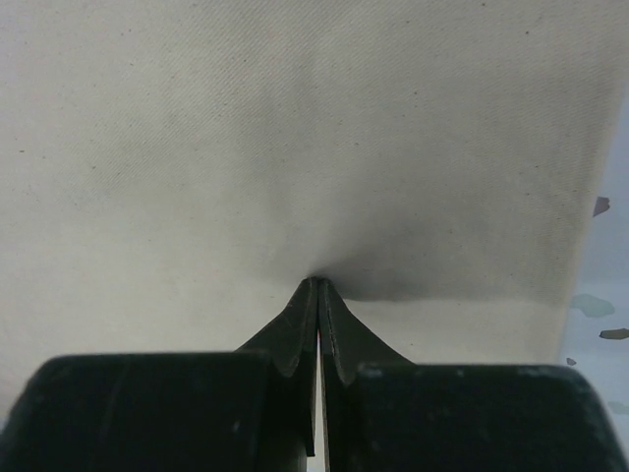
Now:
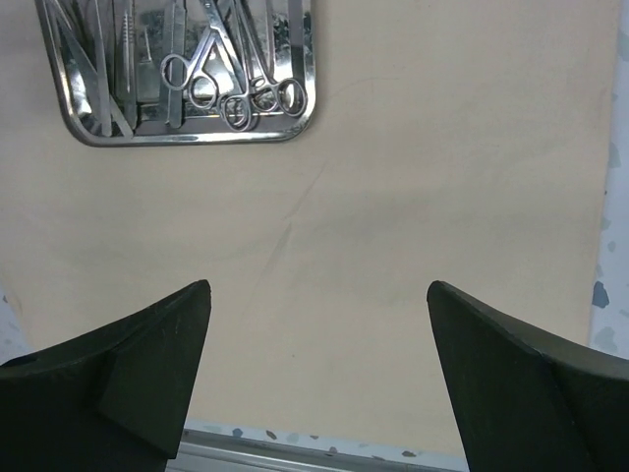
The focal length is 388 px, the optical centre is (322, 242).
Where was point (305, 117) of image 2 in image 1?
out of view
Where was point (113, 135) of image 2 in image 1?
out of view
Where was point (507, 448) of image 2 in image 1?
on the gripper
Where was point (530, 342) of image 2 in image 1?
on the gripper
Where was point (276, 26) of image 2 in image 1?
out of view
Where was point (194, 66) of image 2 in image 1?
out of view
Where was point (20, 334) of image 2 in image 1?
out of view
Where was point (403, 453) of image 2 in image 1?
out of view
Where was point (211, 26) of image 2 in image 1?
out of view
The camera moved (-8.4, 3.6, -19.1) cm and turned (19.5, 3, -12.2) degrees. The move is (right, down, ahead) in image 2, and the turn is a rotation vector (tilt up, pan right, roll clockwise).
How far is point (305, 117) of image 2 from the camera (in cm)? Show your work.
Match in image 1: out of view, so can't triangulate
Depth by eye: about 30.2 cm
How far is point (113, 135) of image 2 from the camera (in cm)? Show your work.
Match in image 1: out of view, so can't triangulate
Depth by eye: about 35.4 cm
